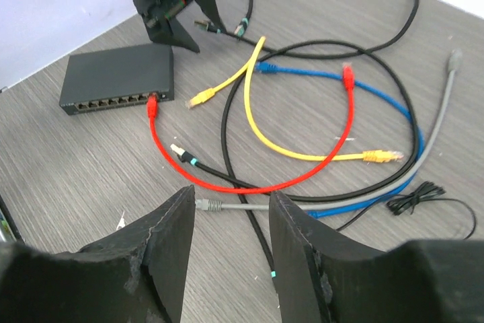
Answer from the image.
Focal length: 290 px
The camera sees the yellow plug @ column 374, row 156 at a depth of thirty-five centimetres.
The true length of the black TP-LINK switch, not its pixel size, is sixteen centimetres.
From the viewpoint of this photo, the red plug @ column 348, row 72 is forty centimetres away.
